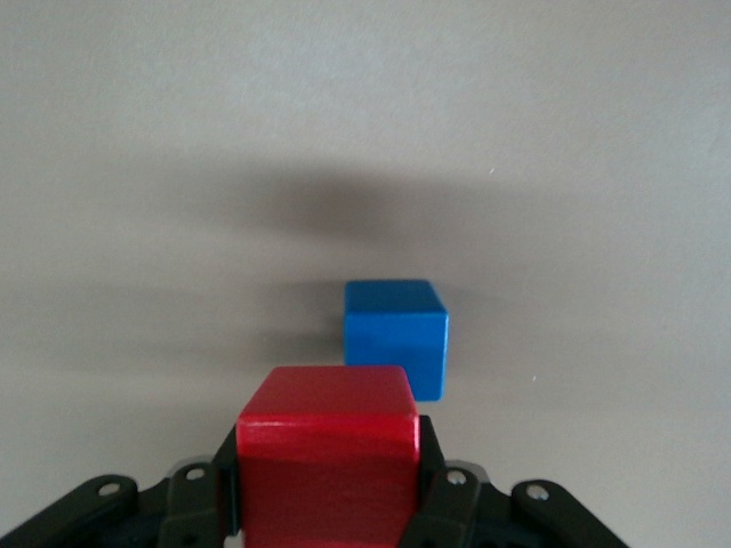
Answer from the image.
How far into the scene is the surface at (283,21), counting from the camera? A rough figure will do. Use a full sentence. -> The camera sees the surface at (283,21) at a depth of 21cm.
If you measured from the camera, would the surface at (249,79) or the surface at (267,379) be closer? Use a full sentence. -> Looking at the surface at (249,79) and the surface at (267,379), the camera sits closer to the surface at (267,379).
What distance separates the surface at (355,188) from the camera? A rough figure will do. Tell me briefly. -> The surface at (355,188) is at a depth of 24cm.
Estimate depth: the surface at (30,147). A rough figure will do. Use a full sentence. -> The estimated depth of the surface at (30,147) from the camera is 22cm.
